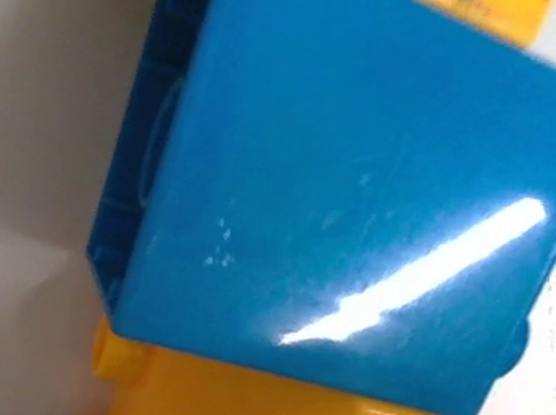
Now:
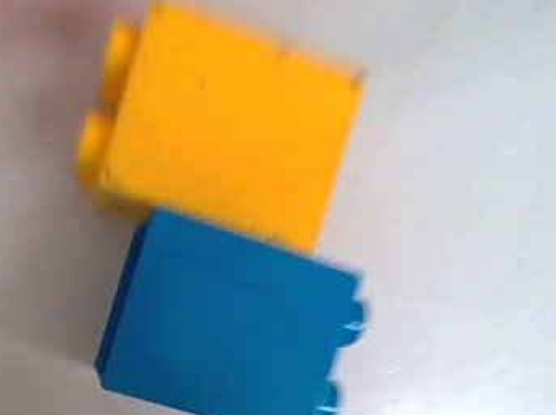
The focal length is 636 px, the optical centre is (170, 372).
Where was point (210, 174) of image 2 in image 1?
out of view
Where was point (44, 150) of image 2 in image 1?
out of view
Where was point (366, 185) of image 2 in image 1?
out of view
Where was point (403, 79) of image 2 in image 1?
out of view
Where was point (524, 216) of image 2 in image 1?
out of view
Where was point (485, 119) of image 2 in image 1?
out of view
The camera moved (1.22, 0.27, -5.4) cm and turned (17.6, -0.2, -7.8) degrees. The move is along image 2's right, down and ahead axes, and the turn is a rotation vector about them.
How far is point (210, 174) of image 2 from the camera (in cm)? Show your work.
Match in image 1: out of view, so can't triangulate
Depth ≈ 10.5 cm
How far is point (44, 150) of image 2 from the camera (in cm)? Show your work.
Match in image 1: out of view, so can't triangulate
Depth ≈ 12.9 cm
